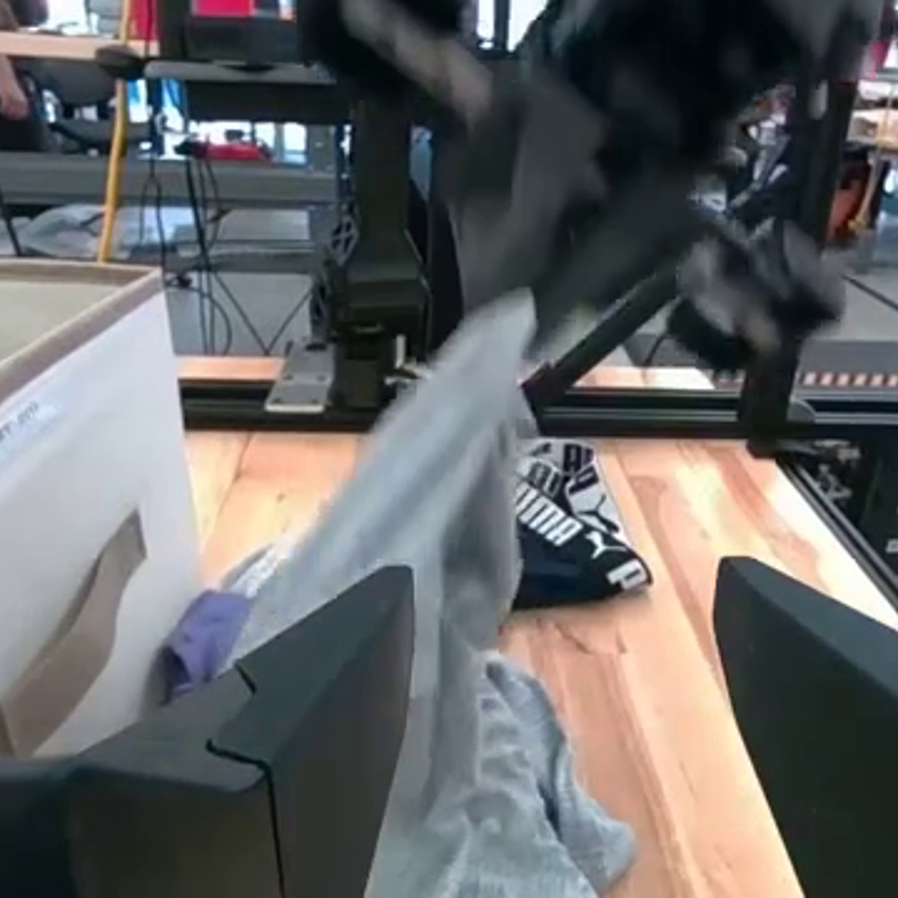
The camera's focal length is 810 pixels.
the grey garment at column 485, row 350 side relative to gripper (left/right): left
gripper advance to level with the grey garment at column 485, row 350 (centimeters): 11
